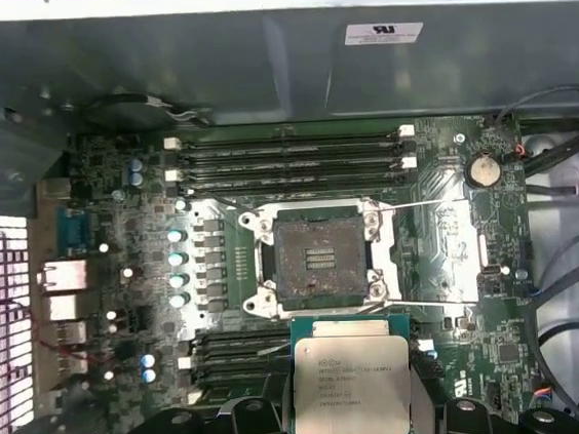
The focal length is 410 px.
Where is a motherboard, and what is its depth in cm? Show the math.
Pixel: (134, 226)
Edge pixels: (101, 283), (530, 266)
Span in pixels = √((530 − 101)² + (283 − 266)²) = 429 px
Actual span ≈ 28.6 cm
Depth = focal length × actual span ÷ span in pixels = 410 × 28.6 ÷ 429 = 27.3 cm
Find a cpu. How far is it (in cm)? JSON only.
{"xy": [349, 389], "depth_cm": 15.1}
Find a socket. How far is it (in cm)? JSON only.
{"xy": [319, 261], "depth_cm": 26.6}
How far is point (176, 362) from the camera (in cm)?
26.2
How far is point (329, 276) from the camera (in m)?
0.27
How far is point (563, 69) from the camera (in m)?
0.21
